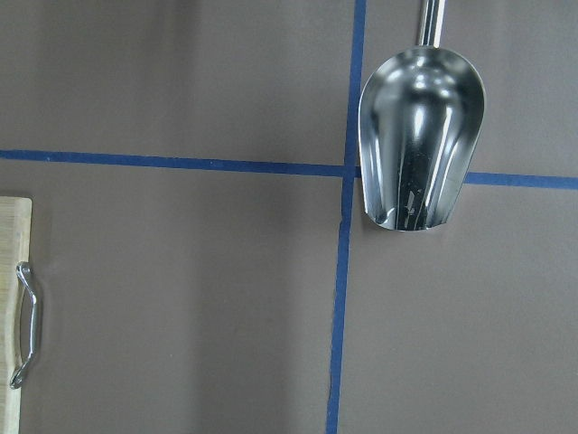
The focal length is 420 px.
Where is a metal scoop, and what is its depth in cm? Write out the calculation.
Pixel: (422, 99)
Endpoints: (358, 115), (482, 115)
Size in pixels = 482 − 358 = 124 px
Real size ≈ 9.6 cm
Distance from the camera = focal length × real size / size in pixels = 420 × 9.6 / 124 = 32.5 cm
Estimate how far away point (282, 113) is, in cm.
38.2
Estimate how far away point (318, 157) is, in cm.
37.8
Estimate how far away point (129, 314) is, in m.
0.394
